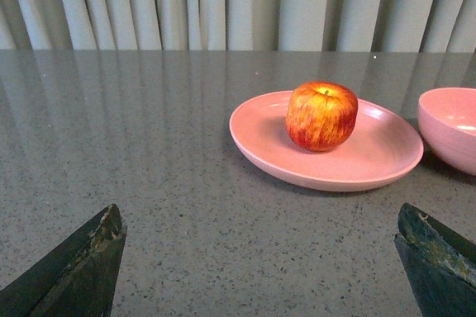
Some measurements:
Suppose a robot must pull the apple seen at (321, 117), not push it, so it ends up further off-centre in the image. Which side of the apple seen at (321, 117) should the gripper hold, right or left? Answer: right
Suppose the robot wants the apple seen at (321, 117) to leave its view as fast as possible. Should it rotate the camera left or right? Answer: left
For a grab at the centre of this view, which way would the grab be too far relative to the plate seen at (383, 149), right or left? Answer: left
